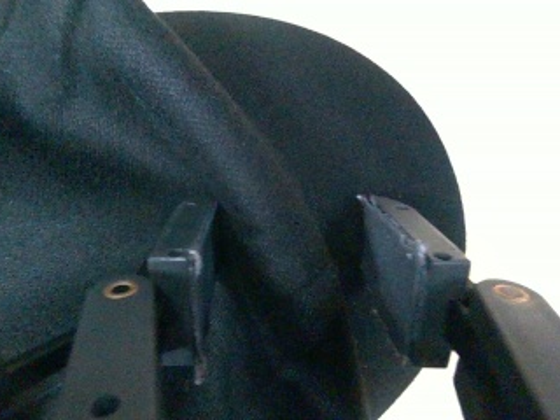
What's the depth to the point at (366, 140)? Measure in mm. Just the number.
124
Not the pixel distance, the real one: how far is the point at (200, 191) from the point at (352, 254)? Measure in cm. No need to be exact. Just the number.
5
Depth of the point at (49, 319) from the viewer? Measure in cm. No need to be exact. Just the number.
12
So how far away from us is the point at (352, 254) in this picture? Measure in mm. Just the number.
125
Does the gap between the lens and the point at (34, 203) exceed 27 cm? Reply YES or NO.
NO
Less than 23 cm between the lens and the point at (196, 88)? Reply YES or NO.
YES
